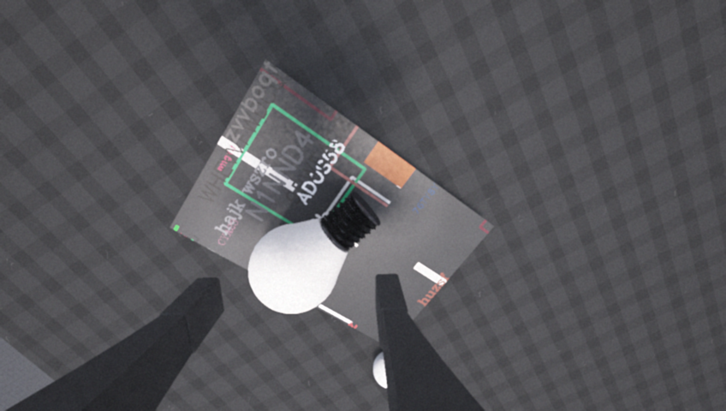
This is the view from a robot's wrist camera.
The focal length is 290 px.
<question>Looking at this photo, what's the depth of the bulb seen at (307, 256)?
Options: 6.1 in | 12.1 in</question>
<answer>6.1 in</answer>
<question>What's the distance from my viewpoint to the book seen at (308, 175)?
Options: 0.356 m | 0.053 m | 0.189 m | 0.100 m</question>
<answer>0.189 m</answer>
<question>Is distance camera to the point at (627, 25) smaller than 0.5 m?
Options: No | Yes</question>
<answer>Yes</answer>
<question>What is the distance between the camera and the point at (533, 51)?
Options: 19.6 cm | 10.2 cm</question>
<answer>19.6 cm</answer>
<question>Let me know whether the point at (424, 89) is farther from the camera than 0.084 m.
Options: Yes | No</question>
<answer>Yes</answer>
